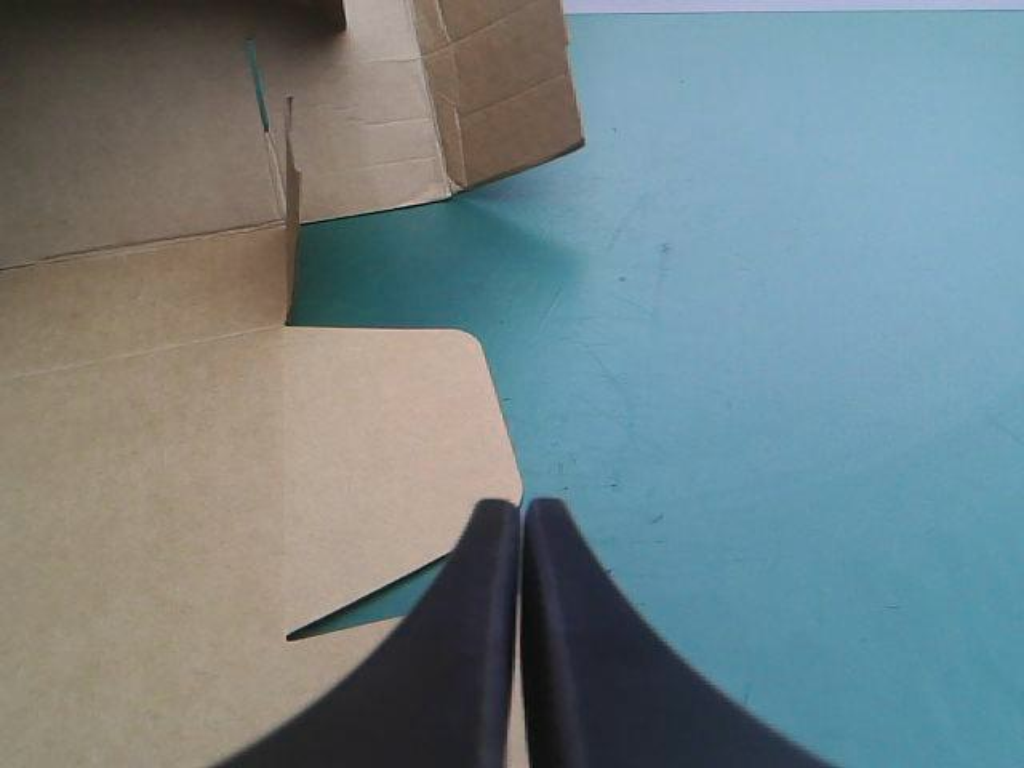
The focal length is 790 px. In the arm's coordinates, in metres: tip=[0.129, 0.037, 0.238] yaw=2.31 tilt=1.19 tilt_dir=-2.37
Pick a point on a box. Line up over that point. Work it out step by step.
Box: at (194, 480)
Where the gripper would land: below the picture
Error right in the picture ≈ -0.147 m
Error up in the picture ≈ 0.139 m
Picture right, in the arm's axes = (cos(yaw), sin(yaw)) = (cos(2.31), sin(2.31)) = (-0.674, 0.739)
Picture up, in the arm's axes = (-sin(yaw), cos(yaw)) = (-0.739, -0.674)
Move = error right · picture right + error up · picture up = -0.147 · (-0.674, 0.739) + 0.139 · (-0.739, -0.674) = (-0.004, -0.202) m
Goal = tip + move = (0.129, 0.037) + (-0.004, -0.202) = (0.125, -0.165) m
Distance to move = √((-0.004)² + (-0.202)²) = 0.202 m
Lined up to begin with (within 0.02 m)? 0.202 ≥ 0.02, so no
